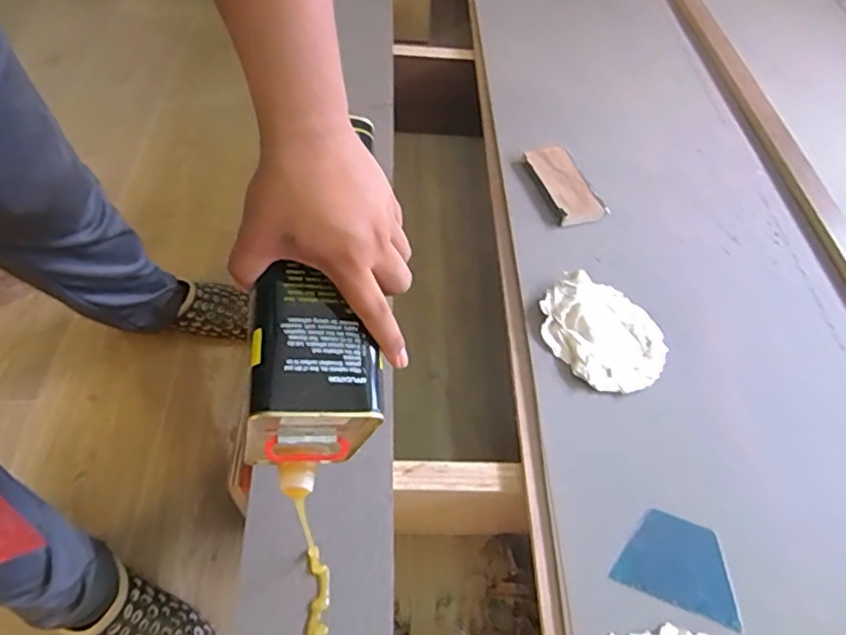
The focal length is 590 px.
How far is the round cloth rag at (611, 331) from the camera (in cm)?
83.2
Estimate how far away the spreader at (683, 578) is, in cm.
67.6
